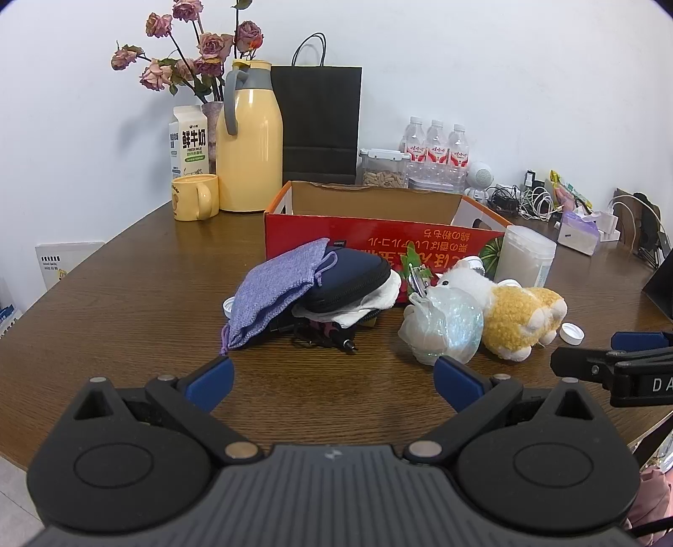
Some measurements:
Tell me how far into the scene pixel <455, 330> sits, measured from the camera.
A: 11.5 cm
B: 20.4 cm
B
From where the camera sits, does pixel <162, 322> lie nearer than pixel <398, 167>?
A: Yes
B: No
A
i need the depth for pixel <560, 192>
A: 77.7 cm
B: 123.1 cm
A
How far away does pixel <550, 282> sit from the point where this was shot?
A: 38.8 cm
B: 78.7 cm
A
